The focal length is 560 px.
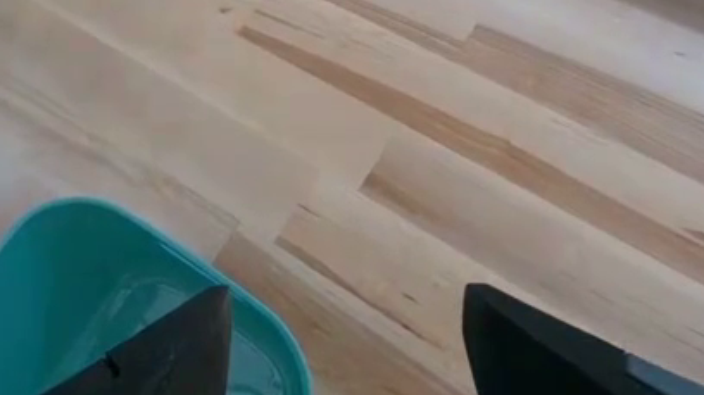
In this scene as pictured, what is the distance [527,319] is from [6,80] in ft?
1.19

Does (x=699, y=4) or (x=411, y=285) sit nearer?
(x=411, y=285)

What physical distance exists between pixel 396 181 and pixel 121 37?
0.638ft

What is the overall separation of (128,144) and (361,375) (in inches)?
7.28

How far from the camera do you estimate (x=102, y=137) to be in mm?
320

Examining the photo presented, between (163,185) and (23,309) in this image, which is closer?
(23,309)

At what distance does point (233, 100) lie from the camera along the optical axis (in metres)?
0.32

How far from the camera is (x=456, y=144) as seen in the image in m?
0.30

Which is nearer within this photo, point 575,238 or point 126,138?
point 575,238

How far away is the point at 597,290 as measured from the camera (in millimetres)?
273

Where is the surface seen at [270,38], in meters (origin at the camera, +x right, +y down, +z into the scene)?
(-0.049, -0.093, 0.328)

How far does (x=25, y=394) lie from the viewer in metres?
0.27

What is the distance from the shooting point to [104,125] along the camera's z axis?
0.32m

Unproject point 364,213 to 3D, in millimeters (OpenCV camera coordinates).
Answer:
(6, 8, 293)

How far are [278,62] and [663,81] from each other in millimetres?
202

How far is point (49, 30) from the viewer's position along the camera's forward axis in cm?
34.5

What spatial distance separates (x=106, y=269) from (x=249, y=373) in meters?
0.09

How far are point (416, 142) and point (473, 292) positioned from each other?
0.20 meters

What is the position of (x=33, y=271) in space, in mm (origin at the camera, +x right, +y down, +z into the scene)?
(-142, 33, 236)

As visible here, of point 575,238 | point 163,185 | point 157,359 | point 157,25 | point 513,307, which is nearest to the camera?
point 157,359

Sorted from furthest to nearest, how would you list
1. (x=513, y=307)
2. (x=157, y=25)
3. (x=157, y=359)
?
(x=157, y=25)
(x=513, y=307)
(x=157, y=359)

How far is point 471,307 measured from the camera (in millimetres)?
103

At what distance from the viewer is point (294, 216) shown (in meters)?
0.30
